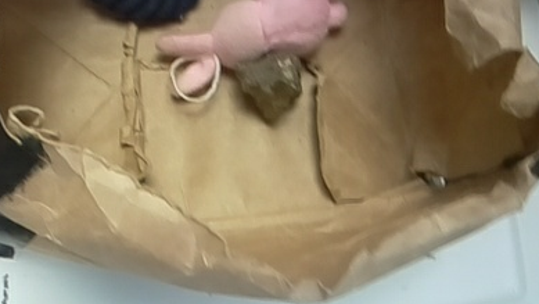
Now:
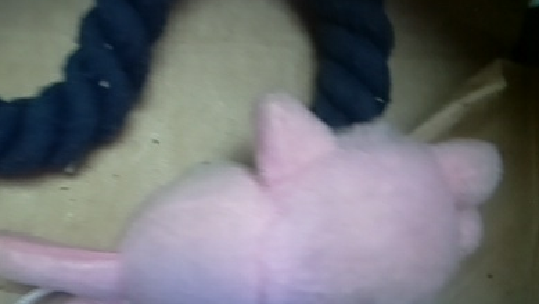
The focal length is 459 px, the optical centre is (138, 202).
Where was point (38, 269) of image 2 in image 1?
[183, 41]
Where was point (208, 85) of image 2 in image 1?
out of view
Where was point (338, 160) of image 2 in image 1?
out of view
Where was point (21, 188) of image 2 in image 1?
[161, 29]
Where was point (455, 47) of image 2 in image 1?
out of view
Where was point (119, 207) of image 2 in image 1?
[202, 31]
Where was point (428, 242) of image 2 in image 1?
[314, 2]
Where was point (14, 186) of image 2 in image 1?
[159, 29]
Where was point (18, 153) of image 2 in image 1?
[164, 9]
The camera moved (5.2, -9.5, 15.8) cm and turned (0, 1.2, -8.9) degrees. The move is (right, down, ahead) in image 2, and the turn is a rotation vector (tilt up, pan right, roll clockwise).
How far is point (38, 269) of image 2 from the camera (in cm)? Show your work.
In image 1: (183, 41)
Lens distortion: small
With the camera's turn undone = (183, 41) rotated by (0, -1.2, 8.9) degrees = (198, 50)
Disparity in y = 50 - 269 = -219 px
Pixels from centre = 50 - 202 = -152 px
Depth = (focal length · move down - pixels from centre · move ahead) / disparity = (459 · (-9.5) - (-152) · 15.8) / (-219) = (-4360.5 - (-2401.6)) / (-219) = -1958.9 / (-219) = 8.9 cm
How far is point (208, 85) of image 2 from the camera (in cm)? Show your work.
In image 1: out of view, so can't triangulate
Estimated depth ≈ 11.4 cm
